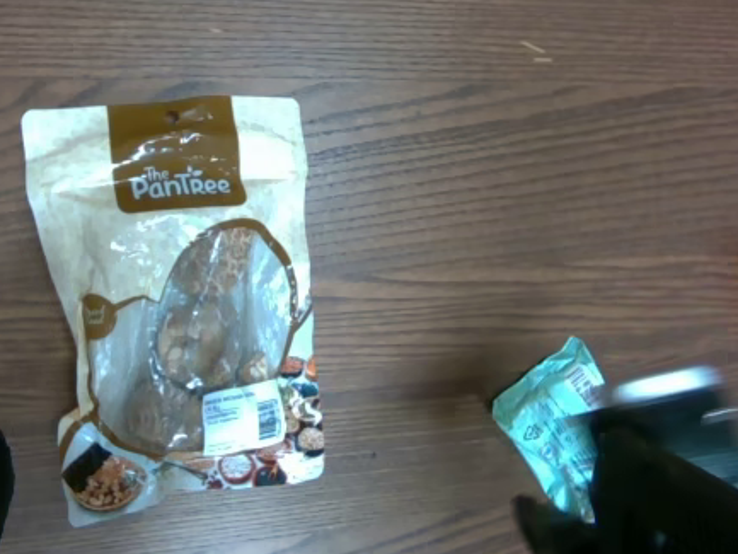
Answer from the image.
1. So how far away from us is the printed white label in this picture in millimetres? Digits only.
315
2. Tell me which way, left or right, the TCP should go for the package at [167, 179].
left
3. Side of the printed white label with respect to the end effector: left or right?
left
4. Distance from the jaw tips to the package at [167, 179] along the approach axis in millimetres? Digits only.
215
